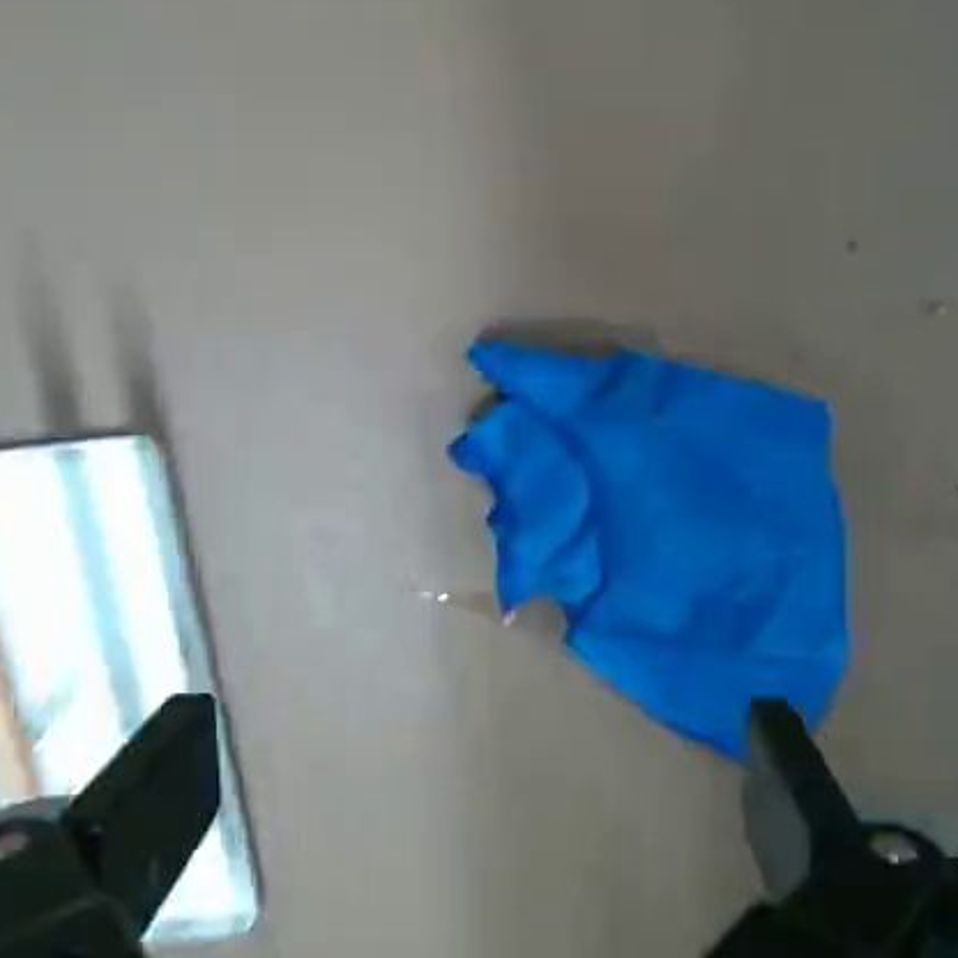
viewer distance to the rag at x=682, y=537:
35.1 cm
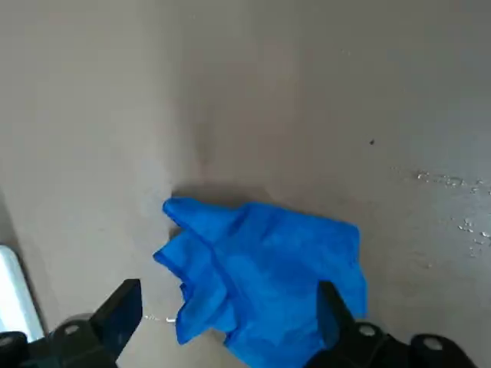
viewer distance to the rag at x=265, y=279:
21.1 cm
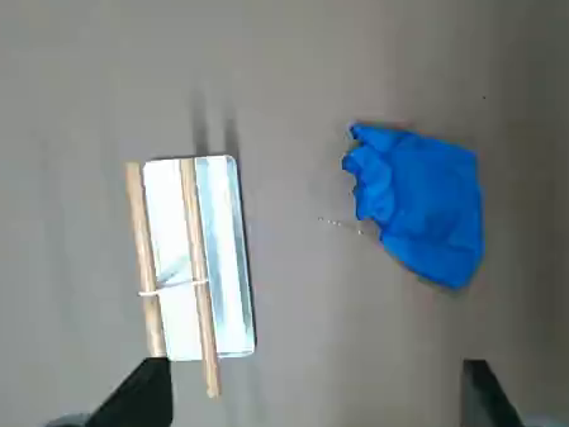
viewer distance to the small bright blue soft rag at x=420, y=203:
54.9 cm
